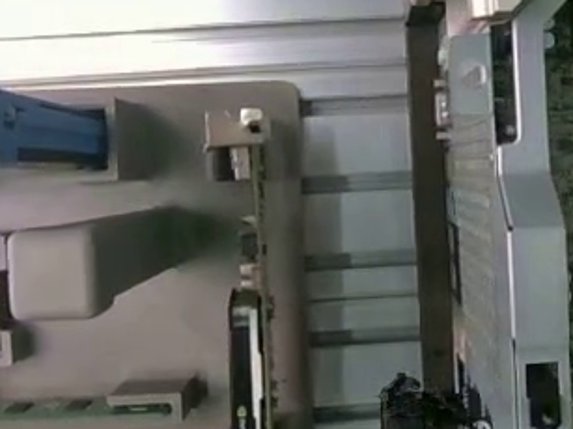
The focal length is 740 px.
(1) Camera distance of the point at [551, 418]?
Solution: About 207 millimeters.
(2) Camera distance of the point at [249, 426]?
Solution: About 306 millimeters.
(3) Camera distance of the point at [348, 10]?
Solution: About 370 millimeters.
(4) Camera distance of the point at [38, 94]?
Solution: About 383 millimeters.
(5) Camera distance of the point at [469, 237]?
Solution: About 285 millimeters.
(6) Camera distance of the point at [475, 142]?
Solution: About 257 millimeters.
